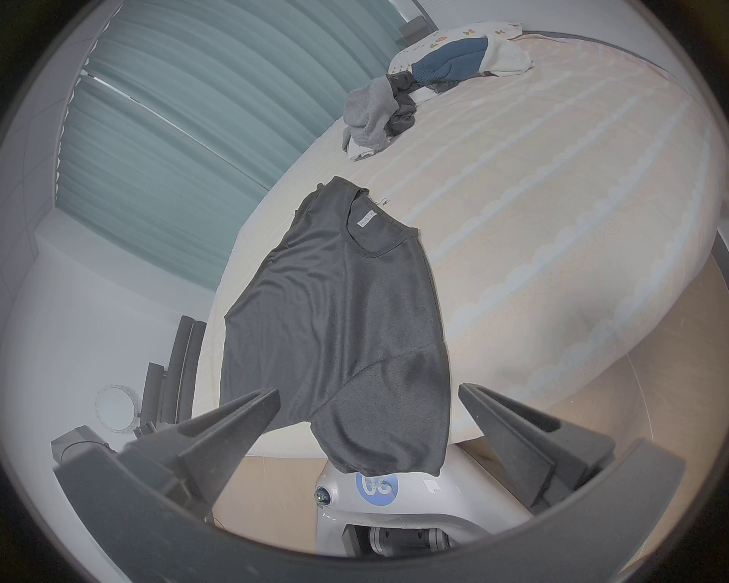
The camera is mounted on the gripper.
Relative to the camera, pixel x=380, y=267 sits at a depth of 23.9 centimeters.
Pixel x=352, y=198 and pixel x=397, y=385 sit about 31.3 centimeters from each other.
The depth of pixel x=333, y=198 is 38.8 centimeters.
In the comparison between pixel x=358, y=336 and pixel x=238, y=136, the closer to the camera is pixel x=358, y=336.
Between pixel x=352, y=198 and pixel x=397, y=385, the one closer to the camera is pixel x=397, y=385.
Pixel x=194, y=240 sits 161.7 centimeters from the camera.
Taking depth into account, pixel x=238, y=136 and pixel x=358, y=336 are 174.1 centimeters apart.
